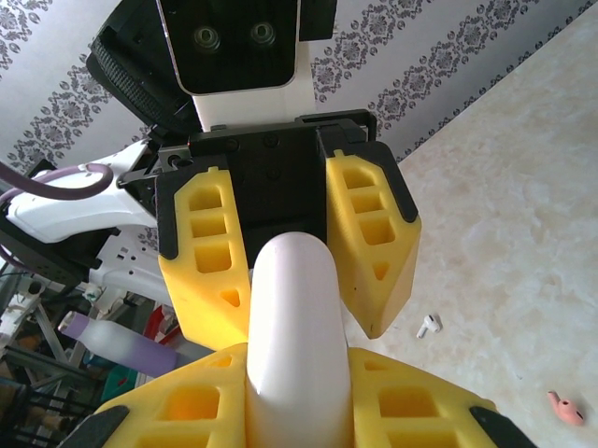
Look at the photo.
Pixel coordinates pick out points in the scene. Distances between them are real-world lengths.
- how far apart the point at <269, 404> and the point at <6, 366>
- 3.694 m
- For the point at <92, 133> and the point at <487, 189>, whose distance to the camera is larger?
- The point at <92, 133>
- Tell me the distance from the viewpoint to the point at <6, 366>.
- 2.804 m
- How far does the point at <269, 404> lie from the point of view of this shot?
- 0.066 m
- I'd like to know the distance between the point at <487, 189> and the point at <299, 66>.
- 0.465 m
